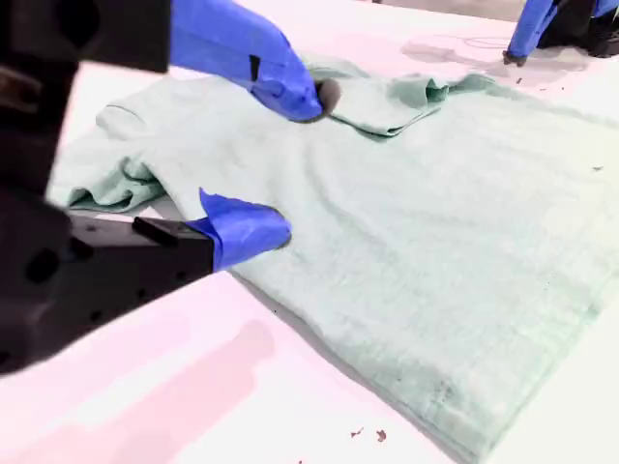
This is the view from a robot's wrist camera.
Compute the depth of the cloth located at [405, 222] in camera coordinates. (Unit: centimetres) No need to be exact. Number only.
29
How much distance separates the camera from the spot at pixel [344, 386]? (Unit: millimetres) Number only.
207
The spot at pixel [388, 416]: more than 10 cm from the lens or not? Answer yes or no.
yes
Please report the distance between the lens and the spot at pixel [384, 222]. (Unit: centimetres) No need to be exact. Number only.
29
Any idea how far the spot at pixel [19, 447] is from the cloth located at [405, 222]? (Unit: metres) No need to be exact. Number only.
0.27
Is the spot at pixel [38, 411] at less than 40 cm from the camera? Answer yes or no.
yes
